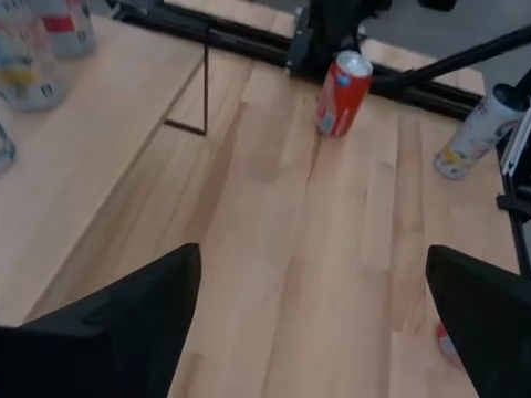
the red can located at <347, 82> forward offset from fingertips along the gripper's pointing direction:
0.434 m
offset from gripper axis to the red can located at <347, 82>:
0.069 m to the right, 0.043 m up
